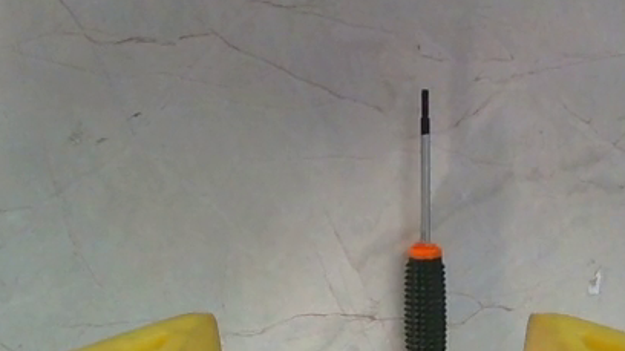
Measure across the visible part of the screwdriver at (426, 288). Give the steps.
Physical size ≈ 1.2 cm
Edge pixels: (404, 288), (443, 288)
Size in pixels = 443 − 404 = 39 px
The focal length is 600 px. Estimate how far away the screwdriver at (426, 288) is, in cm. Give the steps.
Distance from the camera = focal length × physical size / size in pixels = 600 × 1.2 / 39 = 18.5 cm
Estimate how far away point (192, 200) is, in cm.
17.8
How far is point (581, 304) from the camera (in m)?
0.22
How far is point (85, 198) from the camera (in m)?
0.17
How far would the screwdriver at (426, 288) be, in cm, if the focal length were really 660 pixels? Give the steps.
Distance from the camera = focal length × physical size / size in pixels = 660 × 1.2 / 39 = 20.3 cm
